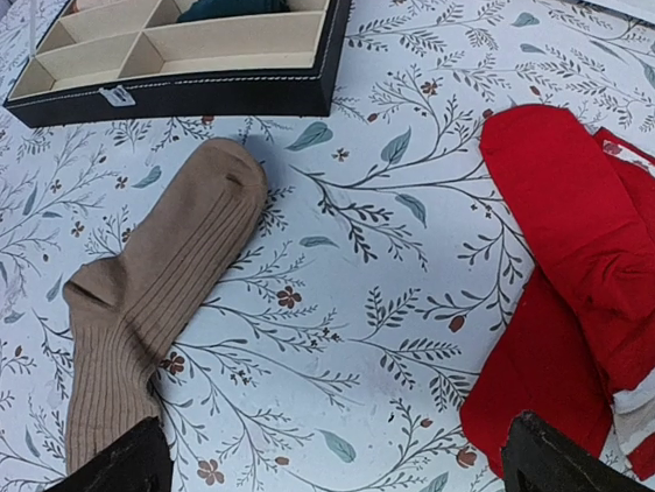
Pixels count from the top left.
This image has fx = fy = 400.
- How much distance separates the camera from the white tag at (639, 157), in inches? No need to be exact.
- 8in
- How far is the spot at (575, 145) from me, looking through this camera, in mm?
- 227mm
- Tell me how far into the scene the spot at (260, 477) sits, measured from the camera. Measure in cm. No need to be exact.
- 21cm
